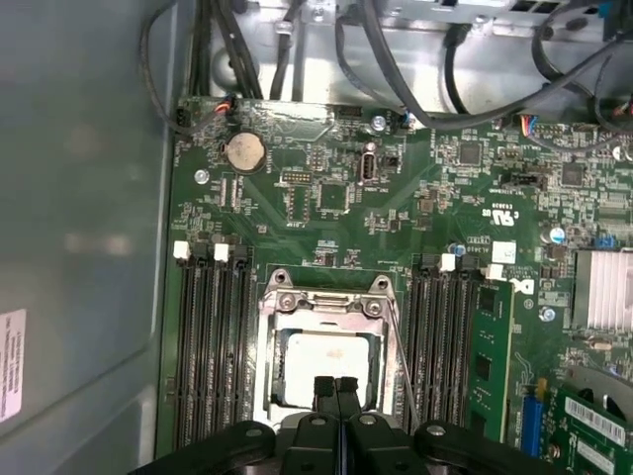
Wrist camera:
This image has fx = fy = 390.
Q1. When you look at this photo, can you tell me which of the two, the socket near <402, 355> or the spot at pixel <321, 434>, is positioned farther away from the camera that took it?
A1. It's the socket near <402, 355>.

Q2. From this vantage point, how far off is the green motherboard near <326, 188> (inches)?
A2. It's roughly 8.5 inches from the lens.

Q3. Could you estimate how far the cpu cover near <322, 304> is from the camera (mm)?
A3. I'd estimate 209 millimetres.

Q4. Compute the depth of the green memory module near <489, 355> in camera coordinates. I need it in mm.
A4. The camera is 195 millimetres from the green memory module near <489, 355>.

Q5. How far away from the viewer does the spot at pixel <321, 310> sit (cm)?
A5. 20.8 centimetres, roughly.

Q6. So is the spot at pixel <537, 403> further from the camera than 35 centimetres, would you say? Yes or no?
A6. no

